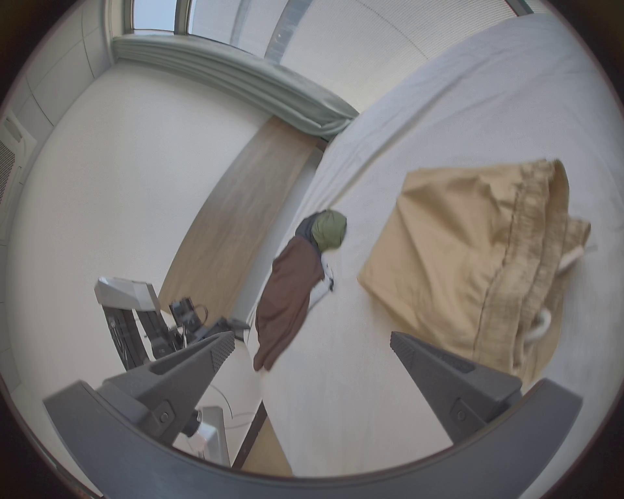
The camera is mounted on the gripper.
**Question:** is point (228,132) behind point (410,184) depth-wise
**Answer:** yes

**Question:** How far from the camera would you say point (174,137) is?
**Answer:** 76.4 centimetres

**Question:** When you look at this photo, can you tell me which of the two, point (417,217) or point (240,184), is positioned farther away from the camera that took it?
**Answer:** point (240,184)

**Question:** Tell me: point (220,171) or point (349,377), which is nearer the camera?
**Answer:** point (349,377)

